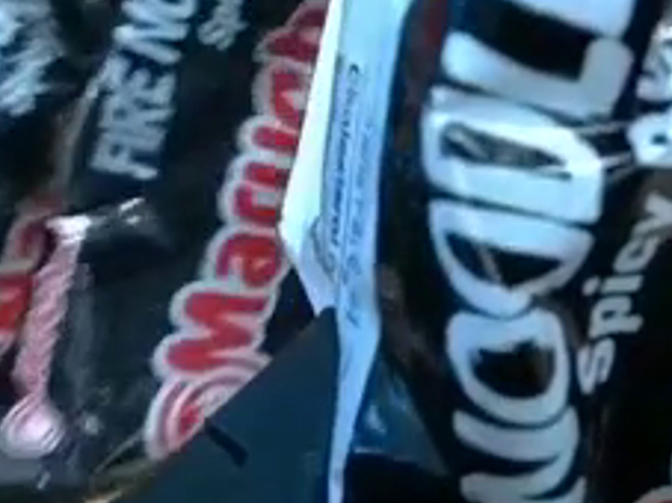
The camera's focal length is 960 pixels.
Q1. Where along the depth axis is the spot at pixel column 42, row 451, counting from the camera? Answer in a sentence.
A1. In this image, the depth of the spot at pixel column 42, row 451 is roughly 0.146 m.

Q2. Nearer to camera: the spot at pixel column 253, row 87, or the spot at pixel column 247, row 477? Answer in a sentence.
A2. For the spot at pixel column 253, row 87 versus the spot at pixel column 247, row 477, closer to the camera is the spot at pixel column 247, row 477.

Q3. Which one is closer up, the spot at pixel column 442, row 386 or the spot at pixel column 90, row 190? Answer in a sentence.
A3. From the camera's viewpoint, the closer of the spot at pixel column 442, row 386 and the spot at pixel column 90, row 190 is the spot at pixel column 442, row 386.

